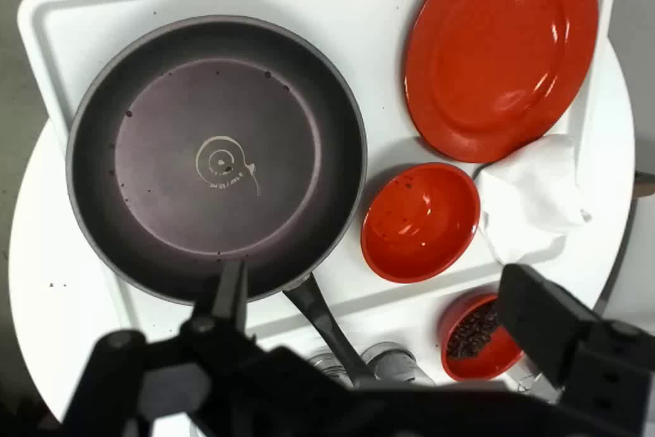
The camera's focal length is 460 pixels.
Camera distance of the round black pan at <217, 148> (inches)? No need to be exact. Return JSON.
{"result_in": 21}
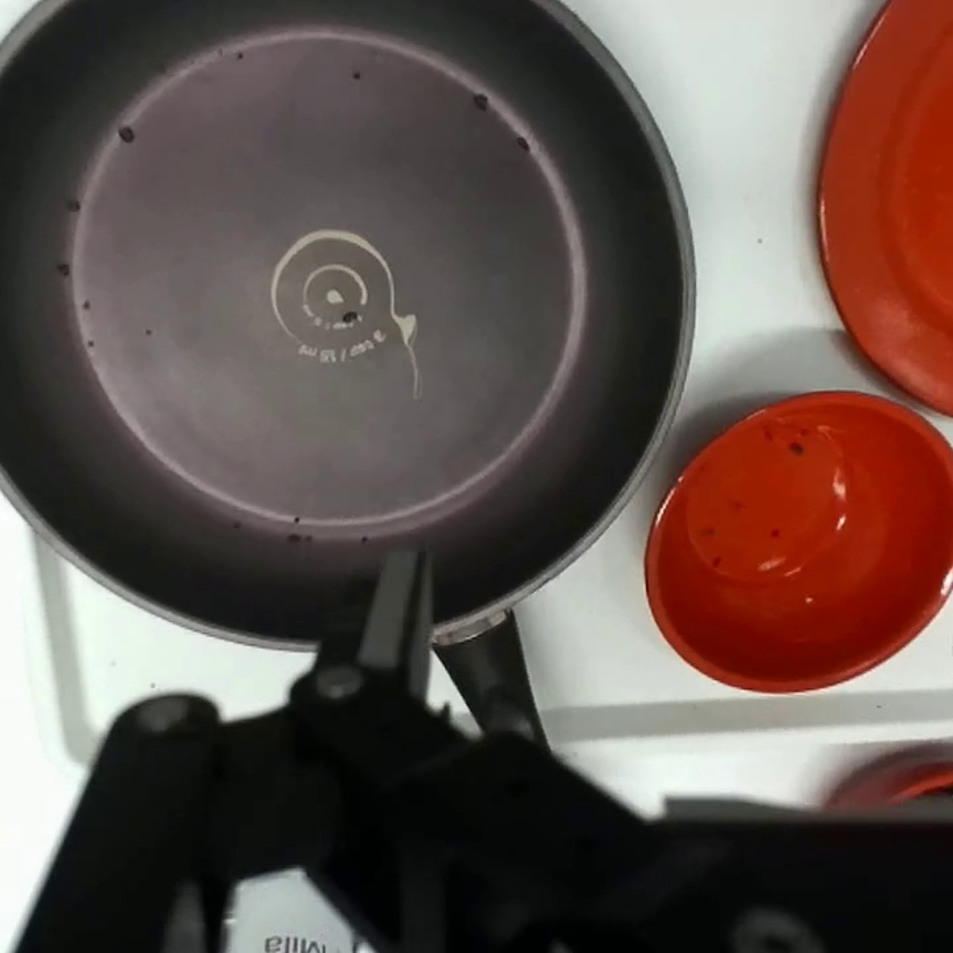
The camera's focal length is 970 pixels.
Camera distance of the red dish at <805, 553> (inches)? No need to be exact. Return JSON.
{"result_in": 21}
